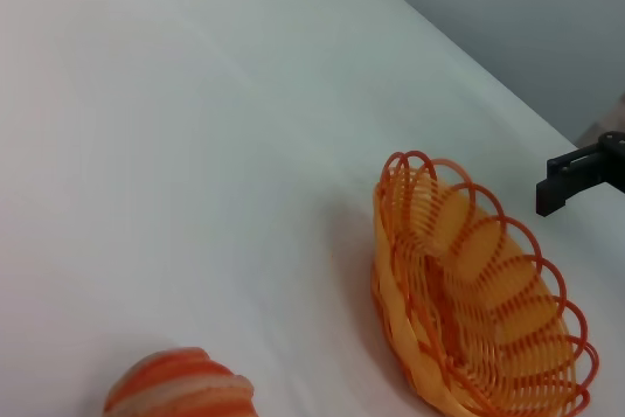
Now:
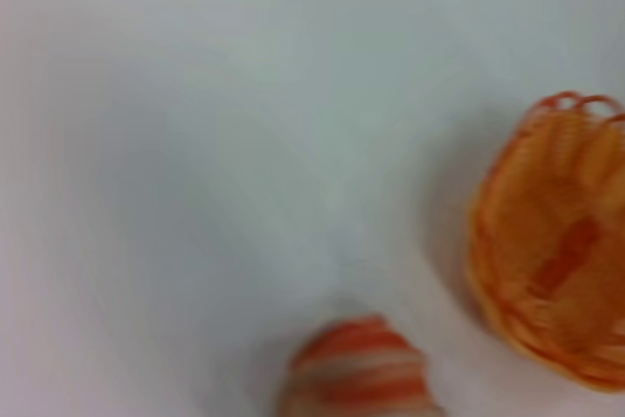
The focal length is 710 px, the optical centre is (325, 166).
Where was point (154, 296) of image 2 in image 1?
out of view
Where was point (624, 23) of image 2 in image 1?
[408, 108]
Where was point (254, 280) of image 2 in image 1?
[69, 347]
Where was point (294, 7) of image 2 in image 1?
[93, 96]
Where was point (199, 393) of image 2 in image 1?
out of view
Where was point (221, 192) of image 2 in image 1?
[25, 264]
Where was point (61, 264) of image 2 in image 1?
out of view
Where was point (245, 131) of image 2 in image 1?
[49, 206]
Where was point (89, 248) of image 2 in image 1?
out of view
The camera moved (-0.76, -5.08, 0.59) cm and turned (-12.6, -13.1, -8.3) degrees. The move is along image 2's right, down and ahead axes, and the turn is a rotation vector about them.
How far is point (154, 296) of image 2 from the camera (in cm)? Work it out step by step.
Match in image 1: out of view, so can't triangulate
Estimated depth ≈ 26.5 cm
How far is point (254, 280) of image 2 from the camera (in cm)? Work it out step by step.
Match in image 1: (69, 347)
Lens distortion: small
Without the rotation = (69, 347) rotated by (12.6, 13.1, 8.3) degrees = (235, 157)
Shift in y = 157 − 280 = -123 px
Pixels from centre = 157 − 166 = -9 px
Depth = (focal length × move down − pixels from centre × move ahead) / shift = (710 × (-5.08) − (-9) × 0.59) / (-123) = (-3606.8 − (-5.31)) / (-123) = -3601.49 / (-123) = 29.3 cm
